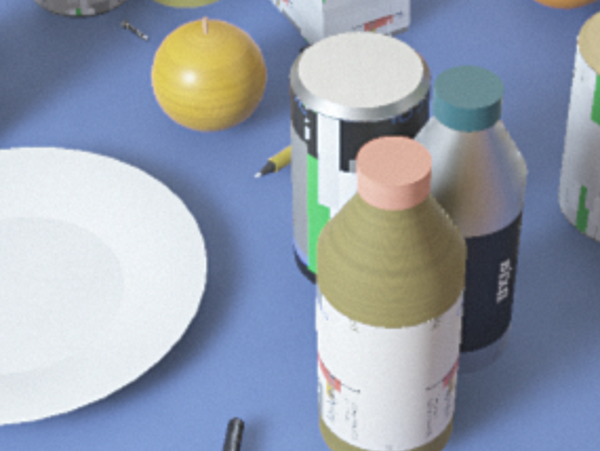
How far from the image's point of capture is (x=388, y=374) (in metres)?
0.670

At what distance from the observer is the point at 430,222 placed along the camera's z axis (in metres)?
0.640

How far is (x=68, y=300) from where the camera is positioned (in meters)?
0.793

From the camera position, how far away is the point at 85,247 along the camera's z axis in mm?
821

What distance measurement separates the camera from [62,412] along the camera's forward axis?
2.373 feet
